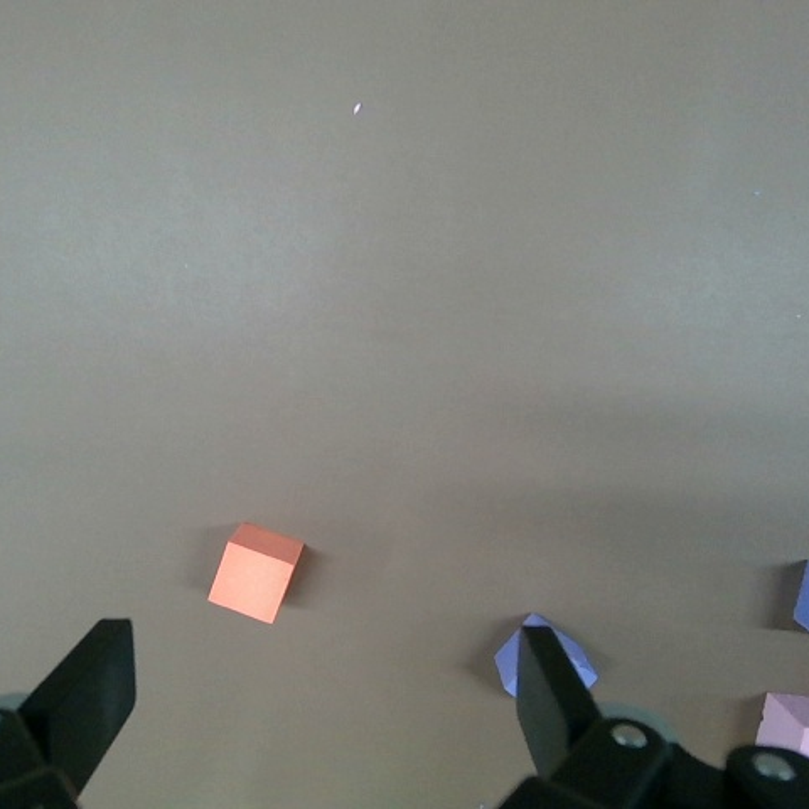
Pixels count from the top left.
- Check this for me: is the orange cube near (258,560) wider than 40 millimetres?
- yes
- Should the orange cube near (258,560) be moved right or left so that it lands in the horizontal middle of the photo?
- right
